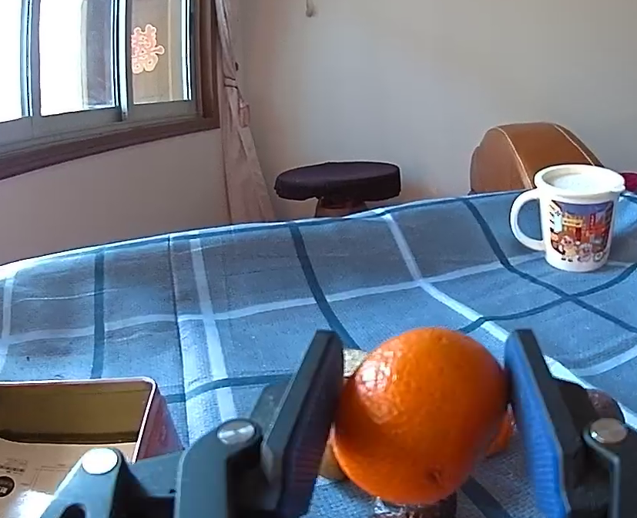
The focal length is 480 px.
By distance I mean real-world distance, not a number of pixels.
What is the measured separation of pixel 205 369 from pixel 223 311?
0.087m

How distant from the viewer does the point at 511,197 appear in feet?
1.752

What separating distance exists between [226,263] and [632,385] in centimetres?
36.2

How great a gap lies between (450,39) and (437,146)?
59.1cm

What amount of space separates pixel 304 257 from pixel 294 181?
1707mm

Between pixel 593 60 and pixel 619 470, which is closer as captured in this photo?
pixel 619 470

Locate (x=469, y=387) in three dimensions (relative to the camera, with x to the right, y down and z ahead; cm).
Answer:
(3.1, 2.8, 9.5)

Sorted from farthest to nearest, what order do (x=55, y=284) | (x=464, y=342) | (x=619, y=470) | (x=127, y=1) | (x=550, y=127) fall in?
(x=127, y=1), (x=550, y=127), (x=55, y=284), (x=464, y=342), (x=619, y=470)

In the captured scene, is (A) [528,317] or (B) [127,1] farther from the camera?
(B) [127,1]

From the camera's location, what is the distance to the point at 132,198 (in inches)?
68.68

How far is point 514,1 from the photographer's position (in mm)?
2051

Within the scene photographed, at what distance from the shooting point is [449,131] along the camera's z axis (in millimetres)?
2378

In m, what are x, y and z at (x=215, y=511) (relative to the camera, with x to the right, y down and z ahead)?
(-0.018, 0.039, 0.065)

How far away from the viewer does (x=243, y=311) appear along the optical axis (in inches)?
16.28

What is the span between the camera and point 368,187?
6.879 ft

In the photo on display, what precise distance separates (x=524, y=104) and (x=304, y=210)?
1.308 m

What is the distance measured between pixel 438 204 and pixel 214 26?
6.949 feet

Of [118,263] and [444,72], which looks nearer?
[118,263]

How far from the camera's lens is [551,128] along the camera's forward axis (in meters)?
1.409

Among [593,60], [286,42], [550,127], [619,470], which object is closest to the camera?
[619,470]

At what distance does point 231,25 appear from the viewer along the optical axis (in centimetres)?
218.6

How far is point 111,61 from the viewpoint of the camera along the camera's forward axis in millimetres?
1666

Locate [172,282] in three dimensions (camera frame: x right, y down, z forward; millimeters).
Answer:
(-140, 24, 435)
